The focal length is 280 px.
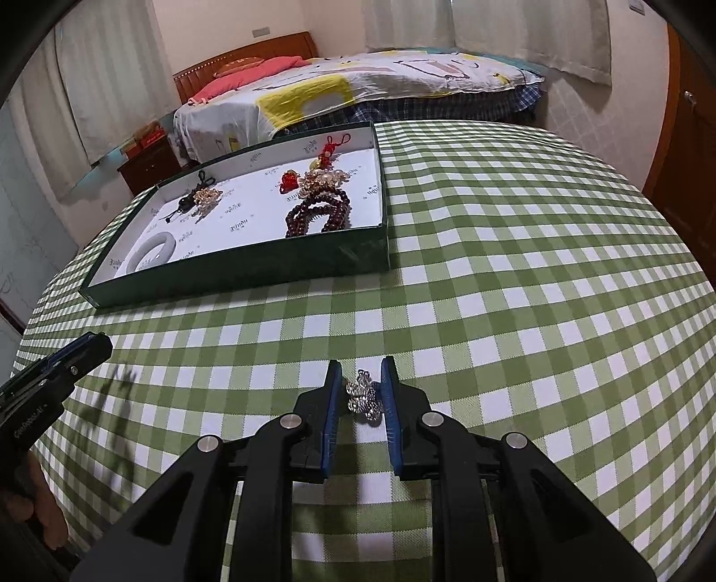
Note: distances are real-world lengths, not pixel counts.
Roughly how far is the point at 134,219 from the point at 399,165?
0.351m

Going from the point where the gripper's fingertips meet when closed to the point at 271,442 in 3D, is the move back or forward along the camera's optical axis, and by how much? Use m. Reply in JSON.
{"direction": "back", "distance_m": 0.062}

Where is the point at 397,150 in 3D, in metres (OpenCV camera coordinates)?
(0.042, -0.177, 0.291)

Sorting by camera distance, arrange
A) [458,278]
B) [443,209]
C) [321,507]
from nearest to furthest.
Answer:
[321,507] < [458,278] < [443,209]

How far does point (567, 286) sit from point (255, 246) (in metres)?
0.195

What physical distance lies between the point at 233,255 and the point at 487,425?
6.49 inches

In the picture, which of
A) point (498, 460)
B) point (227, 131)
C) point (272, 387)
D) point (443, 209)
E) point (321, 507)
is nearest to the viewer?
point (498, 460)

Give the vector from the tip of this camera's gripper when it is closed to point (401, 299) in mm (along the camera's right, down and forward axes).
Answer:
(21, -37, 26)

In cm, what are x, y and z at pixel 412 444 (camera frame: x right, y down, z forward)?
(1.5, 4.2, 7.1)

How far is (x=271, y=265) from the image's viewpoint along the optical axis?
16.2 cm

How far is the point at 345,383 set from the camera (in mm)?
126

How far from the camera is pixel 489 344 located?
0.422 feet

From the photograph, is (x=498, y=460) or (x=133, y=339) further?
(x=133, y=339)

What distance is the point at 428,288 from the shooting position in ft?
0.514

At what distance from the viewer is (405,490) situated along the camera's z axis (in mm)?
94

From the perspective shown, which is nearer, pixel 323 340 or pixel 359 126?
pixel 323 340

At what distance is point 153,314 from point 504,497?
25.1cm

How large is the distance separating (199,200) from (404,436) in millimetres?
336

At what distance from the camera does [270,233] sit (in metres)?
0.212

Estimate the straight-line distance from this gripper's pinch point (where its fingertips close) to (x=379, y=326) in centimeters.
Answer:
3.0

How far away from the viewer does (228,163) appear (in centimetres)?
29.6

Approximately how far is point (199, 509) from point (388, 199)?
23.0 centimetres

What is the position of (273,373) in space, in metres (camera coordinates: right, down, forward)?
(-0.047, 0.039, 0.137)

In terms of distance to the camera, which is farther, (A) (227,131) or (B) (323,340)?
(A) (227,131)

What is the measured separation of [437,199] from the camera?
0.210 meters

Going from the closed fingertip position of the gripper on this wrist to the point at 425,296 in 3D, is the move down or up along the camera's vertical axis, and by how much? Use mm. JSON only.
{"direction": "up", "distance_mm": 38}

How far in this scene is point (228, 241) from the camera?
21.7 centimetres
